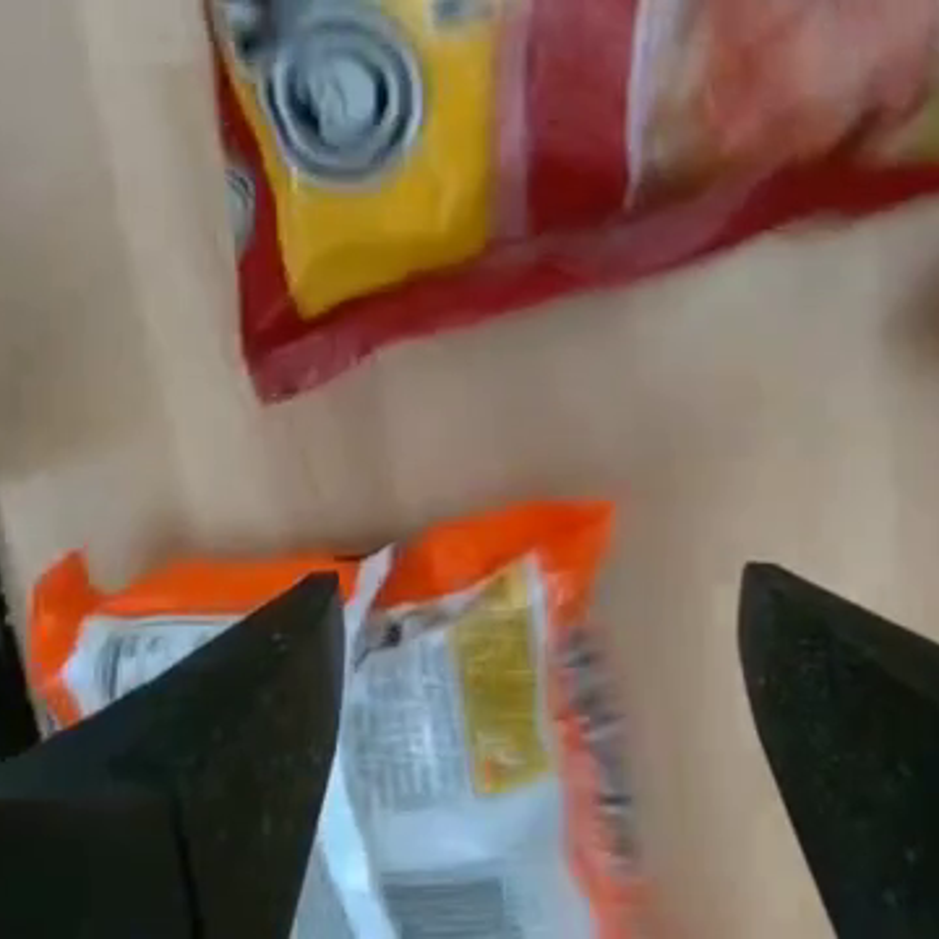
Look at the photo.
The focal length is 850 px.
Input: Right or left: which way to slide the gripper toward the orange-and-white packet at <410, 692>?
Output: Relative to the gripper, the orange-and-white packet at <410, 692> is on the left.
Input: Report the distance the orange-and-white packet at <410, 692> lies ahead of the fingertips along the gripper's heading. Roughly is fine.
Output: The forward offset of the orange-and-white packet at <410, 692> from the gripper's fingertips along the gripper's pointing direction is 4 centimeters.
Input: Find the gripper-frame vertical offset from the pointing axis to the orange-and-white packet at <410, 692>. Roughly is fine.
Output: The up/down move of the end effector in its own frame that lines it up with the orange-and-white packet at <410, 692> is 4 centimeters down.
